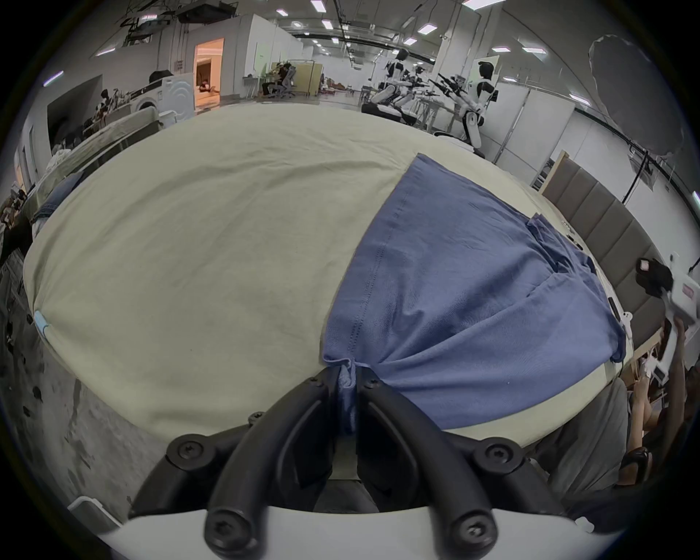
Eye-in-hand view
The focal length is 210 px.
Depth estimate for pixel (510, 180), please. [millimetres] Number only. 669
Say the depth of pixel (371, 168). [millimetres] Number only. 268
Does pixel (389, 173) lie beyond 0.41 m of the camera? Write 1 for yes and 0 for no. 0
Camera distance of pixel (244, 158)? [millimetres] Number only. 234
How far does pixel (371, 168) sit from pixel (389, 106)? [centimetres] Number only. 402.1
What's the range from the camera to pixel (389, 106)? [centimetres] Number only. 284.6
